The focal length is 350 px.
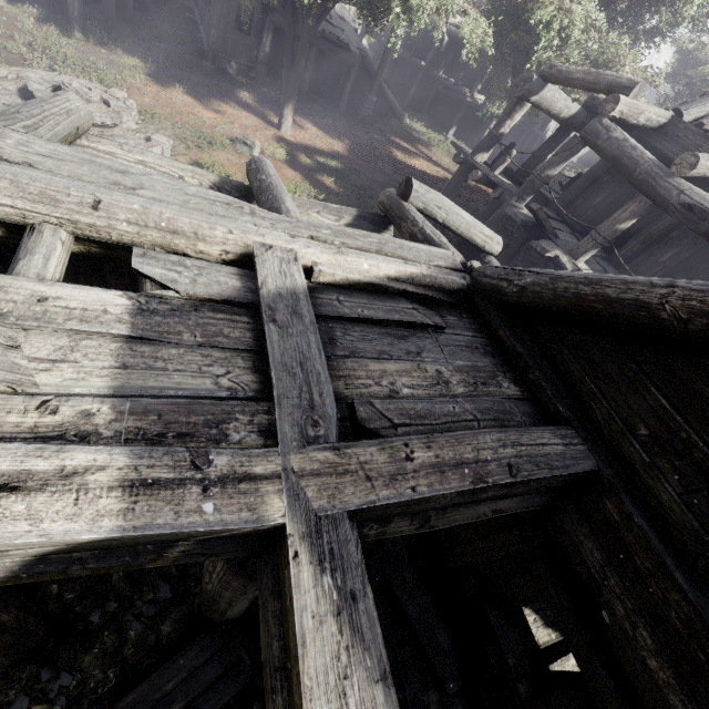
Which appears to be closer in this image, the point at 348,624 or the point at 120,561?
the point at 348,624

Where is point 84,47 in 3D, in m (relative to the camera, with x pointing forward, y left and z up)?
(12.71, 9.67, 11.02)

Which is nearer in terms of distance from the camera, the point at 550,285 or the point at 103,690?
the point at 550,285

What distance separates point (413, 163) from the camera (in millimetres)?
18062

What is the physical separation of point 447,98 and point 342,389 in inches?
1230

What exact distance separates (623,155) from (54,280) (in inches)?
392

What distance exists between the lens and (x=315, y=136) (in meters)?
15.4

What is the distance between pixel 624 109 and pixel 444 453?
31.8 ft

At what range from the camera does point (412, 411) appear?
2531 millimetres

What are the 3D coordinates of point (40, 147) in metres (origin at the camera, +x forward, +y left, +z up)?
(2.60, 2.30, 1.52)

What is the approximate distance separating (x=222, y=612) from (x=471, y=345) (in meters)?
3.65

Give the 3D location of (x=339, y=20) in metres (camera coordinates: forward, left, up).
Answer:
(17.95, 0.76, 16.92)

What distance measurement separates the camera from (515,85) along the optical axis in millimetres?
9234

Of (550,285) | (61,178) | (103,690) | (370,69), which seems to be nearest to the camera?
(61,178)

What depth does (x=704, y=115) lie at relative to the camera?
8.97 m

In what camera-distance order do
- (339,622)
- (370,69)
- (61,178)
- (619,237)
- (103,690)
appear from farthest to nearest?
(370,69) → (619,237) → (103,690) → (61,178) → (339,622)

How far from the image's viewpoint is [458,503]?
96.9 inches

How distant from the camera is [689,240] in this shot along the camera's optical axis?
27.3 feet

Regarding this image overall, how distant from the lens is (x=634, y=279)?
2650 mm

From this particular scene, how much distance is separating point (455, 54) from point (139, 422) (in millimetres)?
32522

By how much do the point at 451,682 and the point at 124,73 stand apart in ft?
59.7

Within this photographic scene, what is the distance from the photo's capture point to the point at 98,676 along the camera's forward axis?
3992 millimetres
